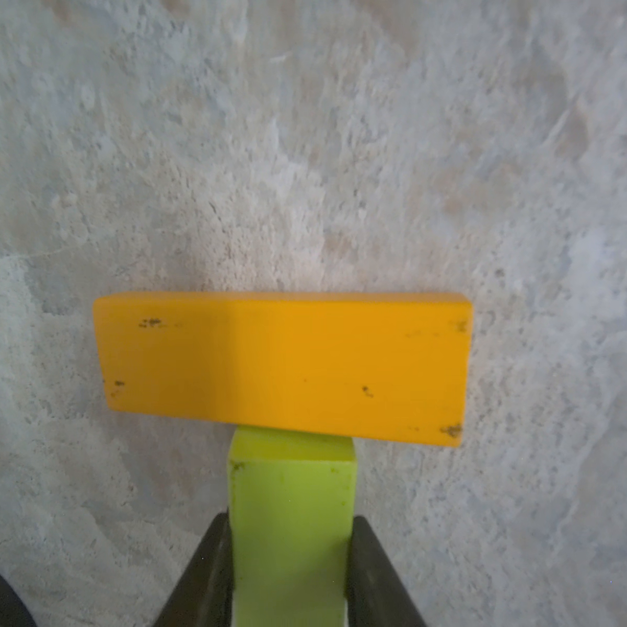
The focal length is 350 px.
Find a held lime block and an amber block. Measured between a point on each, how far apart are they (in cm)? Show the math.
Held lime block: pixel (291, 504), depth ≈ 7.7 cm
Amber block: pixel (286, 363), depth ≈ 7.6 cm
Offset across the image ≈ 2.9 cm
Depth offset = 7.7 - 7.6 = 0.1 cm
Total distance = √(offset across the image² + depth offset²) = √(2.9² + 0.1²) = 2.9 cm
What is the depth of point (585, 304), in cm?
7.4
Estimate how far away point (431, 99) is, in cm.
7.3
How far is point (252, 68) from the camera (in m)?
0.080
